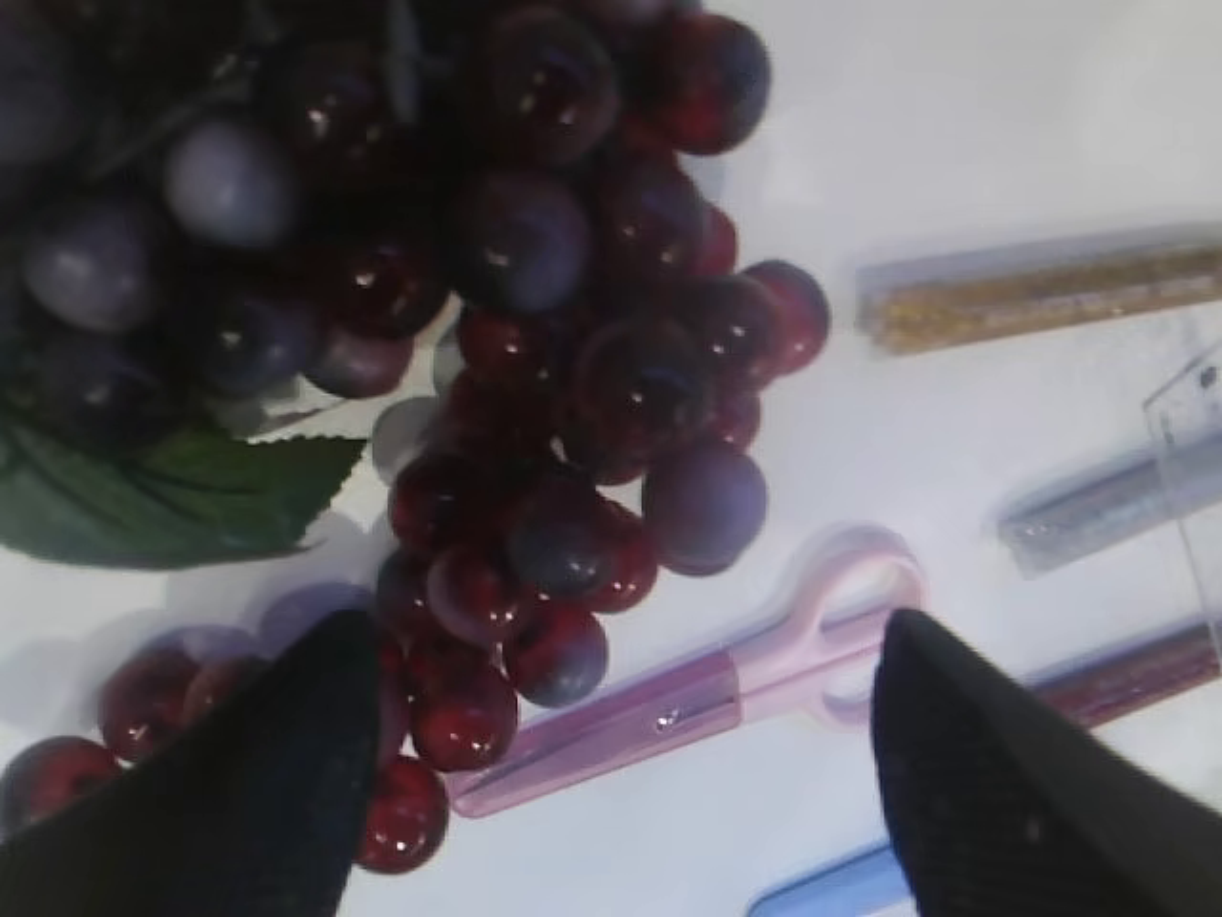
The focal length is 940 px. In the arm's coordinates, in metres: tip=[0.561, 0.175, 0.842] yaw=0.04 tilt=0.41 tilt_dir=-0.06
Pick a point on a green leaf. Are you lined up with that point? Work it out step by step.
Green leaf: pixel (235, 516)
Where the gripper would land: (566, 580)
Gap right in the image ≈ -0.044 m
Gap up in the image ≈ 0.010 m
Image right, in the arm's axes = (cos(yaw), sin(yaw)) = (cos(0.04), sin(0.04)) = (0.999, 0.040)
Image up, in the arm's axes = (-sin(yaw), cos(yaw)) = (-0.040, 0.999)
Move = gap right × image right + gap up × image up = -0.044 × (0.999, 0.040) + 0.010 × (-0.040, 0.999) = (-0.044, 0.008) m
Goal = tip + move = (0.561, 0.175) + (-0.044, 0.008) = (0.517, 0.183) m
Length of the move = √((-0.044)² + 0.008²) = 0.045 m
Lined up (within 0.02 m)? 0.045 ≥ 0.02, so no
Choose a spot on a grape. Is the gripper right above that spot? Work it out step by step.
Grape: pixel (520, 224)
Where the gripper would land: (566, 580)
Gap right in the image ≈ -0.009 m
Gap up in the image ≈ 0.055 m
Image right, in the arm's axes = (cos(yaw), sin(yaw)) = (cos(0.04), sin(0.04)) = (0.999, 0.040)
Image up, in the arm's axes = (-sin(yaw), cos(yaw)) = (-0.040, 0.999)
Move = gap right × image right + gap up × image up = -0.009 × (0.999, 0.040) + 0.055 × (-0.040, 0.999) = (-0.011, 0.055) m
Goal = tip + move = (0.561, 0.175) + (-0.011, 0.055) = (0.550, 0.230) m
Length of the move = √((-0.011)² + 0.055²) = 0.056 m
Lined up (within 0.02 m)? 0.056 ≥ 0.02, so no
